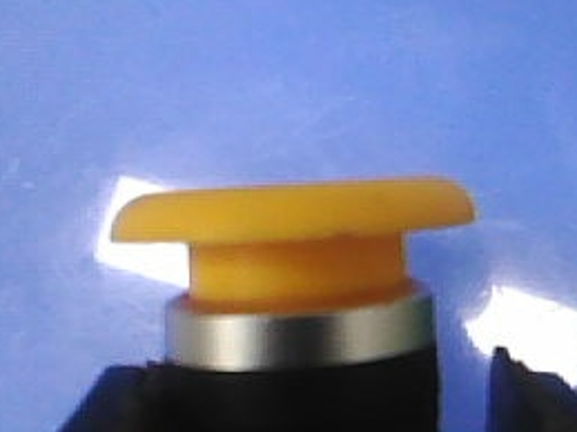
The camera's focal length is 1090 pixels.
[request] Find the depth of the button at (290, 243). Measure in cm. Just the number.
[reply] 12
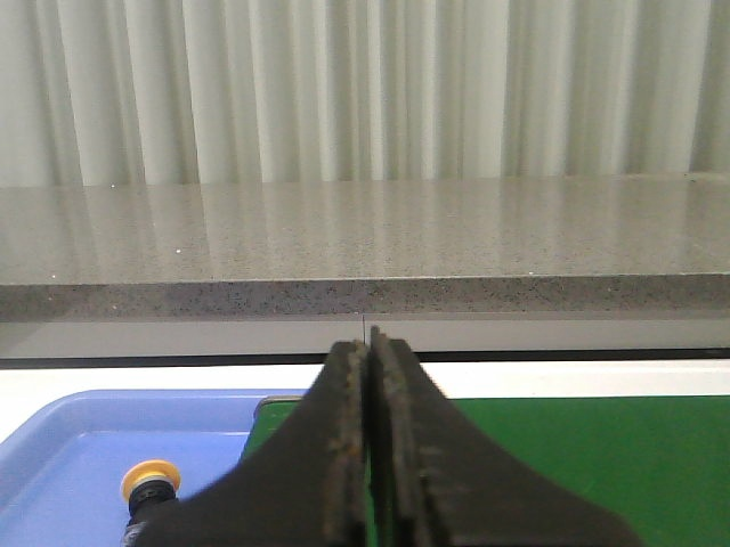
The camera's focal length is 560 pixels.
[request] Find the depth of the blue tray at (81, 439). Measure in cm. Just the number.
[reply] 48
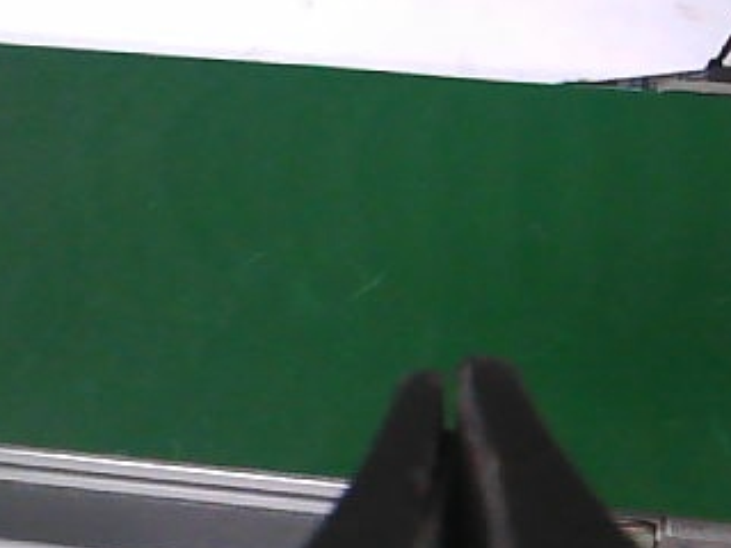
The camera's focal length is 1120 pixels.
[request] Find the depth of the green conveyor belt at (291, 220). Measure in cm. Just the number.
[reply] 35
